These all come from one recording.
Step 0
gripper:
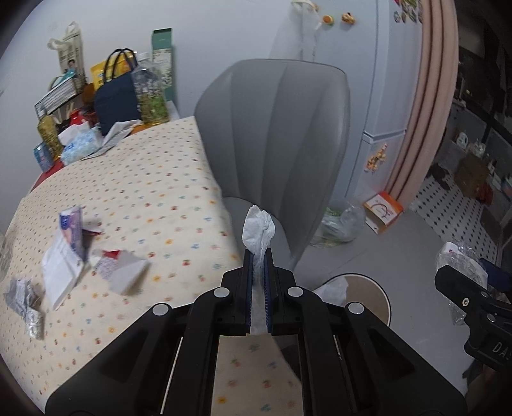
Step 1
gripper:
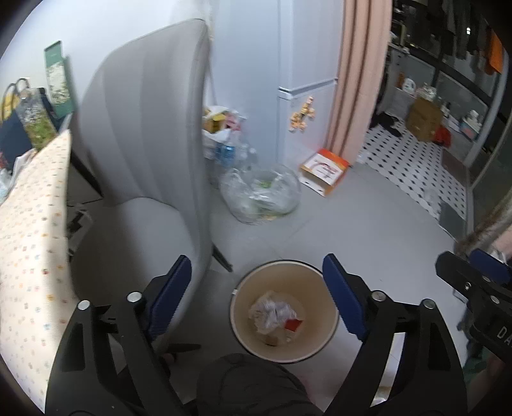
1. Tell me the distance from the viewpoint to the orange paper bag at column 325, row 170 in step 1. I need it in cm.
107.1 cm
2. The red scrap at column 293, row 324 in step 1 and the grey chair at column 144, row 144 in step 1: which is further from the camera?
the red scrap
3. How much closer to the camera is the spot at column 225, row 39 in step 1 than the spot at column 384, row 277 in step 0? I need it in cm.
19.4 cm
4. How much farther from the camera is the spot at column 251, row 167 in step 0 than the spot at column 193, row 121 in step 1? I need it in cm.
36.0 cm
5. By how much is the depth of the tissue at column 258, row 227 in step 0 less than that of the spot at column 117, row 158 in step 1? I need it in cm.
31.3 cm
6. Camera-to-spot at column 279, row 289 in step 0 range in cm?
7.9 cm
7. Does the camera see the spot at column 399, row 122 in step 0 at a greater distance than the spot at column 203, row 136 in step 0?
yes
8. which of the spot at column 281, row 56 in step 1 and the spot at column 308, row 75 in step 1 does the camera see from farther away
the spot at column 308, row 75 in step 1
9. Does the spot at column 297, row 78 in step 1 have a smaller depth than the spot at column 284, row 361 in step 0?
no
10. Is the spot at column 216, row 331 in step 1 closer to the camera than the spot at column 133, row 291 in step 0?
no
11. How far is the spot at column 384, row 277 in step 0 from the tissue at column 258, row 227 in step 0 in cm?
107.0 cm
